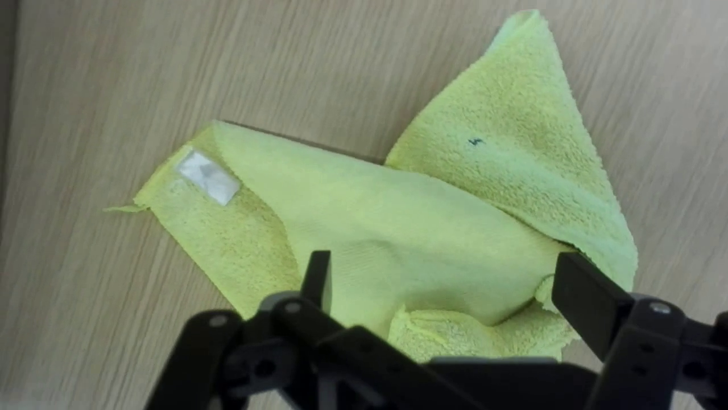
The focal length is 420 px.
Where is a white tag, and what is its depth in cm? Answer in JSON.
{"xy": [198, 168], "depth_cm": 25.0}
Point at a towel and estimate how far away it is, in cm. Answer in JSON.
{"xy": [446, 225], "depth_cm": 20.3}
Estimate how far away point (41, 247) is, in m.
0.264
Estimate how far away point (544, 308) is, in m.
0.224
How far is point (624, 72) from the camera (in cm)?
24.1
